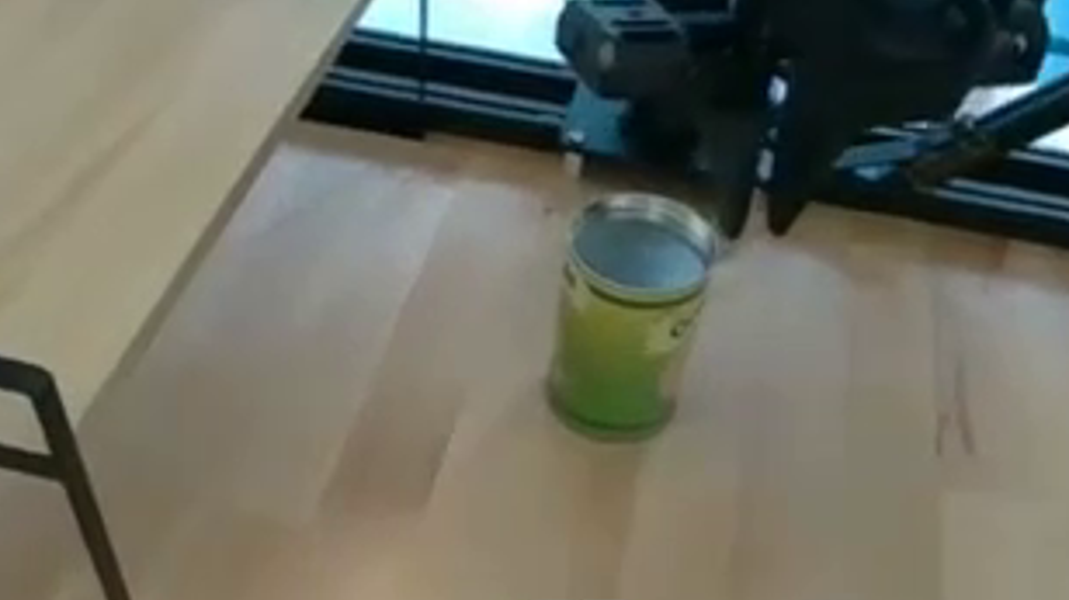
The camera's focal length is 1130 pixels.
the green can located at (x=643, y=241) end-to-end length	4.6 inches
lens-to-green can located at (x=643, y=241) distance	19.5 inches
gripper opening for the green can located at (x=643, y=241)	2.4 inches
